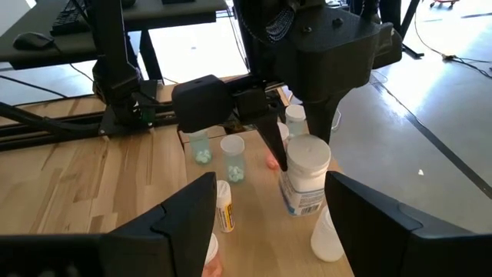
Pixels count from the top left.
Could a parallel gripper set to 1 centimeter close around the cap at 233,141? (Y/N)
N.

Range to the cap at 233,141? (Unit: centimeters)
Roughly 27.7 centimeters.

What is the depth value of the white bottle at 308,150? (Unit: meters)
Roughly 0.216 meters.

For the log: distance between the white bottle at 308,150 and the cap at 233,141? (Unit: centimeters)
Roughly 9.3 centimeters.

